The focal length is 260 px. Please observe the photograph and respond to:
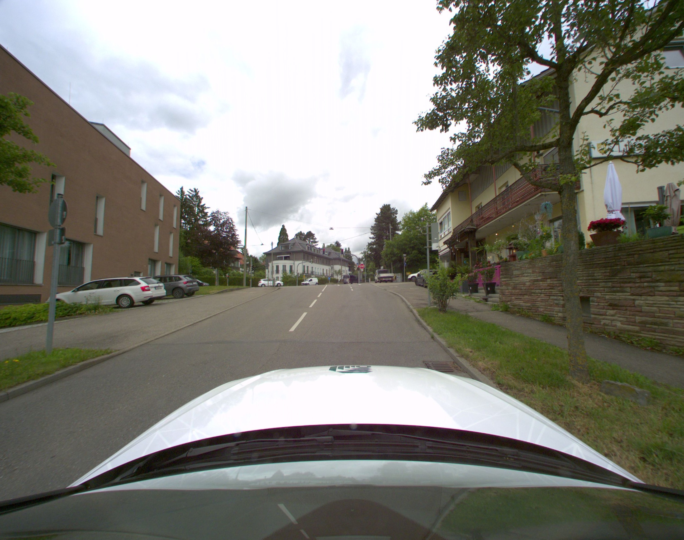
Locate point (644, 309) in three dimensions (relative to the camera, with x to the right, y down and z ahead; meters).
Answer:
(5.73, 0.79, 4.94)

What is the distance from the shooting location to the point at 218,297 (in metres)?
17.0

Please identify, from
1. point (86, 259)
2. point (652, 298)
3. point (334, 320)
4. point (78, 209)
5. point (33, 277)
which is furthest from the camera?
point (86, 259)

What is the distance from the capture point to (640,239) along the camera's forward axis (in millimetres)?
5047

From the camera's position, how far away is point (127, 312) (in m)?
10.8

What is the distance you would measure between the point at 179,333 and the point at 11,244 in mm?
12022

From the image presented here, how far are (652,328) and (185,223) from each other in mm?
73668

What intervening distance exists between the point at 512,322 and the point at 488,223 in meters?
8.24

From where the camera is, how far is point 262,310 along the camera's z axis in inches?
426

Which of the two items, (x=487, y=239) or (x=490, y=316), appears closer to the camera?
(x=490, y=316)

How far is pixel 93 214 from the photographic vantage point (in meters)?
15.9

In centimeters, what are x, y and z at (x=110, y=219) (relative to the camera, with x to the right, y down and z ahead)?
(-1619, -329, 1750)

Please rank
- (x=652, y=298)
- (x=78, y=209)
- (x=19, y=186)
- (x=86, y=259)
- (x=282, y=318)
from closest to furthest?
1. (x=19, y=186)
2. (x=652, y=298)
3. (x=282, y=318)
4. (x=78, y=209)
5. (x=86, y=259)

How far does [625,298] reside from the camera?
528 centimetres

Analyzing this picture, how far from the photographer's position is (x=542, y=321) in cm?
704

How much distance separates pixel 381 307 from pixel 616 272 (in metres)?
7.06

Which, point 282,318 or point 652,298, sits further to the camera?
point 282,318

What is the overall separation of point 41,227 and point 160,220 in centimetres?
1274

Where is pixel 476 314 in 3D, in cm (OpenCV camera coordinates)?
(435, 152, 857)

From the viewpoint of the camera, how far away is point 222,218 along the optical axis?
87.4 ft

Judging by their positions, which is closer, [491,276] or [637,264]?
[637,264]

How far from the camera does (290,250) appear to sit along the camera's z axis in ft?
241

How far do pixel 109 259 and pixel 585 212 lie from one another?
26.0 m
